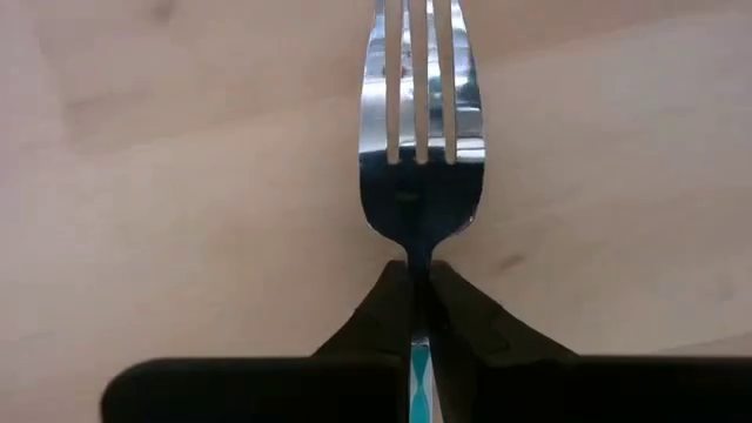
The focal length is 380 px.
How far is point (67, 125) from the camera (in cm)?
10.4
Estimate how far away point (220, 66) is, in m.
0.103
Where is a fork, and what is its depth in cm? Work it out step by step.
Position in the image: (418, 195)
Edge pixels: (364, 210), (475, 210)
Size in pixels = 475 - 364 = 111 px
True size ≈ 2.9 cm
Distance = focal length × true size / size in pixels = 380 × 2.9 / 111 = 9.9 cm
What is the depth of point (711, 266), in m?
0.115
